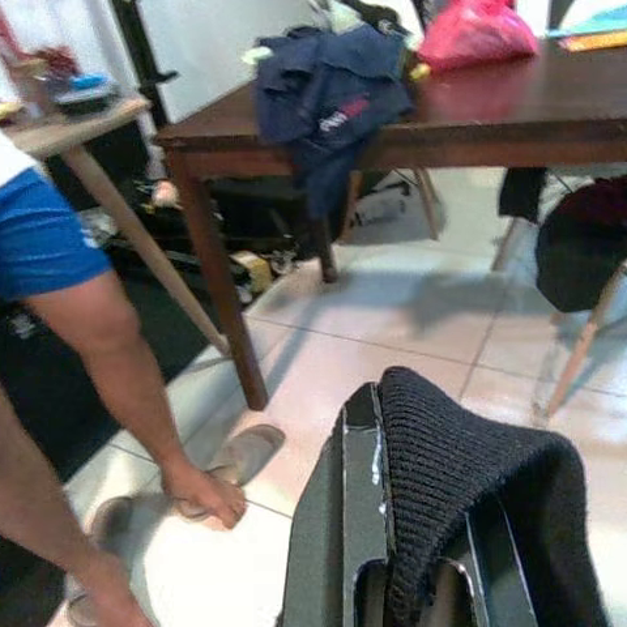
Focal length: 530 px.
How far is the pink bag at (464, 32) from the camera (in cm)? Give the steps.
True size ≈ 18.4 cm
Opposite edges: (422, 40), (525, 22)
Size in the image = √((525 − 422)² + (40 − 22)²) = 105 px
Distance from the camera = focal length × true size / size in the image = 530 × 18.4 / 105 = 92.9 cm
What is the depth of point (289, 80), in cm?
78.3
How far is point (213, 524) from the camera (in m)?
1.067
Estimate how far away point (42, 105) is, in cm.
99.7
